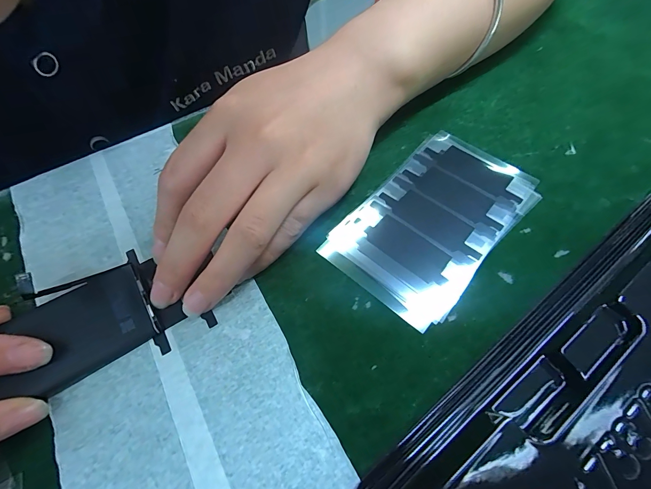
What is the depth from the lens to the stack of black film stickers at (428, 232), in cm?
16.0
